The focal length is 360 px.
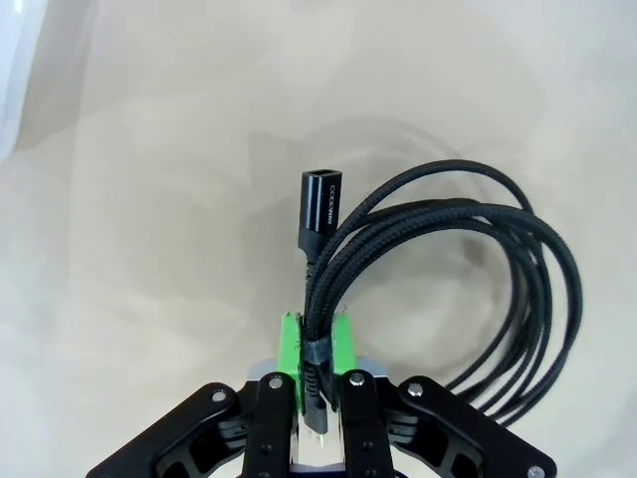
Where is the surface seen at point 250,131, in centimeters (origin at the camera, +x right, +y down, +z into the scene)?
(-3.0, -5.1, 15.5)

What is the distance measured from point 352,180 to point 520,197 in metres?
0.09

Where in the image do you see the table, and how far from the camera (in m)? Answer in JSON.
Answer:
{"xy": [149, 248], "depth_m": 0.166}

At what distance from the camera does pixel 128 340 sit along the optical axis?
176 millimetres

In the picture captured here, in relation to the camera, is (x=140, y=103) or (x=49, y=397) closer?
(x=140, y=103)

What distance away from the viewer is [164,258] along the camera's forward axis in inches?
6.58

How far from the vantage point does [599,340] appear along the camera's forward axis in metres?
0.19

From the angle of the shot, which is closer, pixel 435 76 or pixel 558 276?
pixel 435 76

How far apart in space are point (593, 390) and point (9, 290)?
16.50 inches

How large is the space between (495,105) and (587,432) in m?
0.28

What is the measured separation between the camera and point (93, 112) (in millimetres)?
148

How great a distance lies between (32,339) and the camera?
0.17 meters

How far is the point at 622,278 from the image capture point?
0.18 metres

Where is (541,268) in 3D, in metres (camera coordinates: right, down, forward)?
(0.114, 0.012, 0.158)

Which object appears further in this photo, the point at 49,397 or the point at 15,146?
the point at 49,397

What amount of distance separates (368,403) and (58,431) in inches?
9.78

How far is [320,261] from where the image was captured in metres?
0.14

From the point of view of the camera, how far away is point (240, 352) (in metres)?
0.18

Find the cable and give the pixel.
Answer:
[468, 269]
